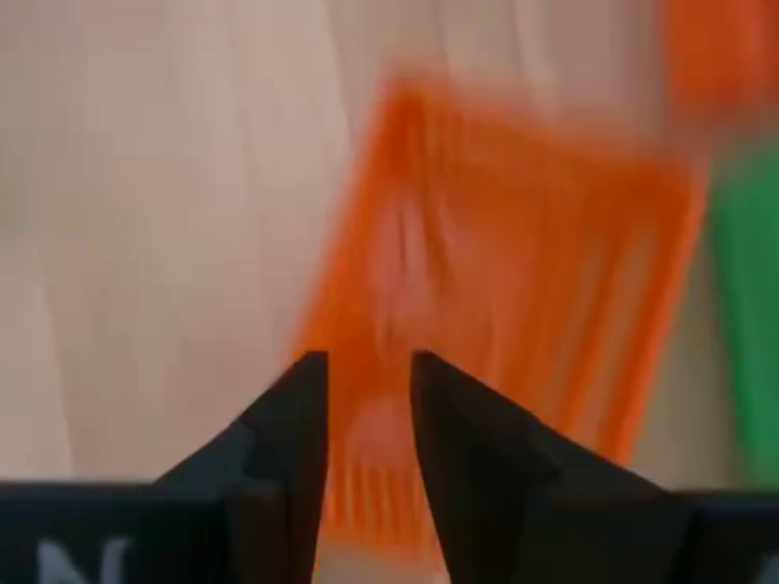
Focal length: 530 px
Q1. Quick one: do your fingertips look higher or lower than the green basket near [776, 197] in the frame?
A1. The fingertips are lower in the frame.

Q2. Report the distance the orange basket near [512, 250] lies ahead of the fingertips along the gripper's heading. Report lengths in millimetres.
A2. 139 millimetres forward.

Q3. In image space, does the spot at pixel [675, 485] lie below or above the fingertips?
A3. The spot at pixel [675, 485] appears below the fingertips in the photo.

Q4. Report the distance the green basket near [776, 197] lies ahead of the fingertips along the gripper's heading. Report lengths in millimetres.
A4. 96 millimetres forward.

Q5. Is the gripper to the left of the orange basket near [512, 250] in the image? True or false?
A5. True

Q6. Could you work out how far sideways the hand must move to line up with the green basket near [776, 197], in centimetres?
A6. Close to 15.7 centimetres right.

